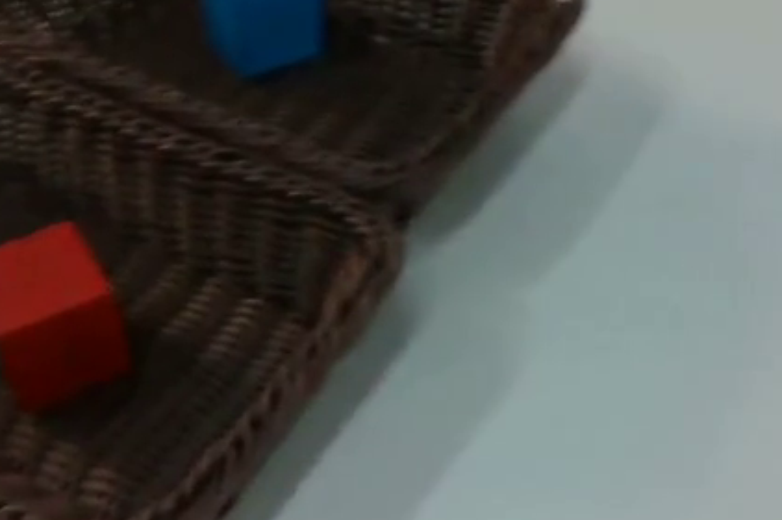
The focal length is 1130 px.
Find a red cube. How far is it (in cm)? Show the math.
Position in the image: (47, 311)
Edge pixels: (17, 240), (84, 388)
Size in the image = √((84 − 17)² + (388 − 240)²) = 162 px
True size ≈ 6.7 cm
Depth = focal length × true size ÷ size in the image = 1130 × 6.7 ÷ 162 = 46.7 cm
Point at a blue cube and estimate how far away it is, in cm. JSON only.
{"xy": [262, 0], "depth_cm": 58.4}
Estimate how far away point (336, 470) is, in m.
0.464
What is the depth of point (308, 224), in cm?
48.5
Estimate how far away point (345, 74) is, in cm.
61.7
